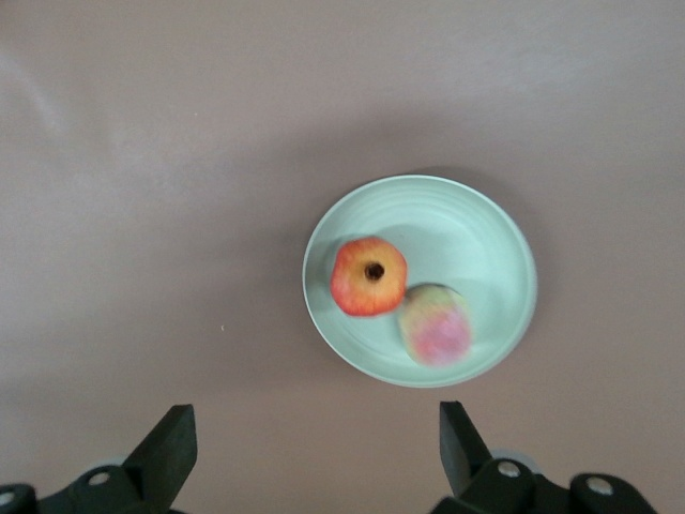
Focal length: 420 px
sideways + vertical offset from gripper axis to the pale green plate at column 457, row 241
12.2 cm to the right / 4.9 cm up.
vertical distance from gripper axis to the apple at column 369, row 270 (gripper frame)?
2.7 cm up.
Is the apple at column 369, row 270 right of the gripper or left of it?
Right.
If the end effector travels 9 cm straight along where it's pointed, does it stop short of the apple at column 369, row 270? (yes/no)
Yes.
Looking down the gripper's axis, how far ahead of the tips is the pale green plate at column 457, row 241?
24.3 cm.
